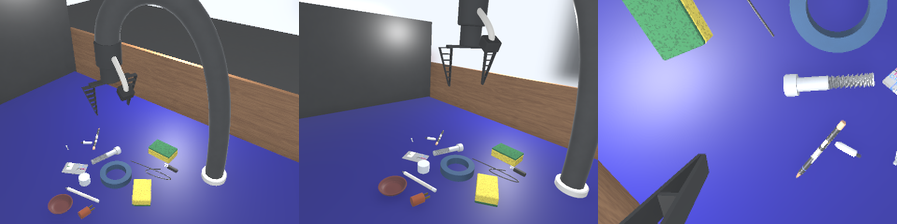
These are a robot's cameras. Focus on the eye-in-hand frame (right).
(1) Measured from the camera, is the spot at column 808, row 150 farther than the bolt @ column 823, row 82? Reply YES or NO.
Solution: YES.
(2) how far between the spot at column 791, row 103 and the bolt @ column 823, row 82
Give it in mm.
Solution: 74mm.
(3) By how much does the camera's distance to the spot at column 786, row 197 exceed its distance to the spot at column 645, row 71? Give it in mm.
Solution: 80mm.
(4) which of the spot at column 673, row 50 and the spot at column 886, row 184 does the camera see from farther away
Solution: The spot at column 886, row 184.
(5) In terms of distance from the camera, does the spot at column 792, row 196 exceed the spot at column 791, row 103? Reply YES or NO.
Solution: YES.
(6) If you measured straight from the spot at column 673, row 50 to the spot at column 792, row 196 with a ruler, what would you get? Give it in mm.
Solution: 328mm.
(7) Based on this photo, what's the distance between the spot at column 786, row 197 and the spot at column 645, row 71? Give it in mm.
Solution: 320mm.
